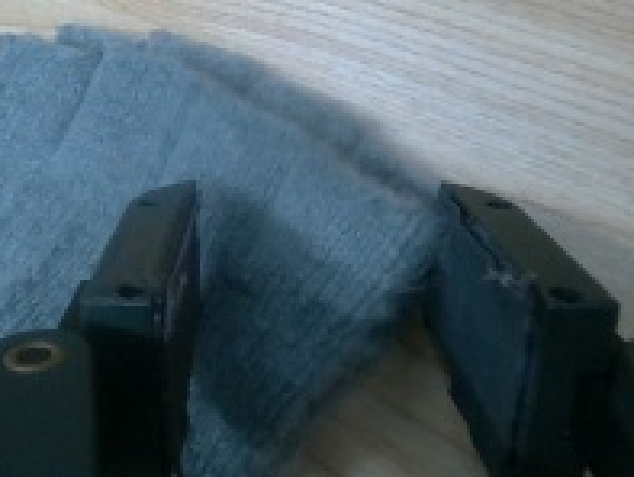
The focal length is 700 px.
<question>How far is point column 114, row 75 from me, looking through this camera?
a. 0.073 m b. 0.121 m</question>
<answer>b</answer>
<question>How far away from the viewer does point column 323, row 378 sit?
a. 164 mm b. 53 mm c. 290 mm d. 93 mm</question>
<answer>d</answer>
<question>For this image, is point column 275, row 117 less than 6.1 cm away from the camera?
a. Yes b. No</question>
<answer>b</answer>
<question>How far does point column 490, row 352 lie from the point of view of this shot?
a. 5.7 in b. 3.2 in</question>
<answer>b</answer>
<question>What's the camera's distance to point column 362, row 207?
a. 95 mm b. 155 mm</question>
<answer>a</answer>
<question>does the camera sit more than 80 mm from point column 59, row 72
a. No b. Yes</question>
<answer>b</answer>
